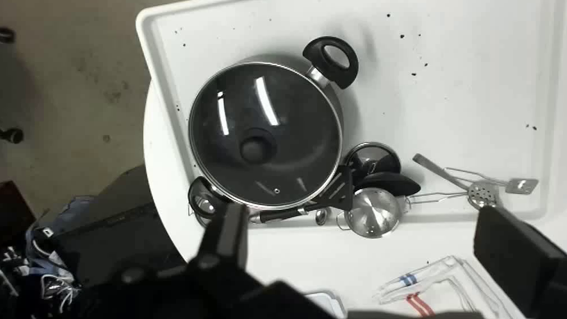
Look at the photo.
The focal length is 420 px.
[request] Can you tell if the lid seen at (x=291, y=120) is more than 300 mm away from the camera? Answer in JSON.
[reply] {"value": true}
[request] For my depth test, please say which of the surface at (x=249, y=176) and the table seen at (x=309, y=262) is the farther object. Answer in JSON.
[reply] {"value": "table seen at (x=309, y=262)"}
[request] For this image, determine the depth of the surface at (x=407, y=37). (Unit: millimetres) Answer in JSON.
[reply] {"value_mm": 654}
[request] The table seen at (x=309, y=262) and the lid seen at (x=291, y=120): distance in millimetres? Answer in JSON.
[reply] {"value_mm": 363}
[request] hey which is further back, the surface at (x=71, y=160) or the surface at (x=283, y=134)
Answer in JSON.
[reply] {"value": "surface at (x=71, y=160)"}
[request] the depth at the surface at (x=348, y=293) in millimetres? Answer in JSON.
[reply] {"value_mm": 897}
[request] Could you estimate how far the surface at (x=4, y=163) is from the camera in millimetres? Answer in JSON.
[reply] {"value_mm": 1891}
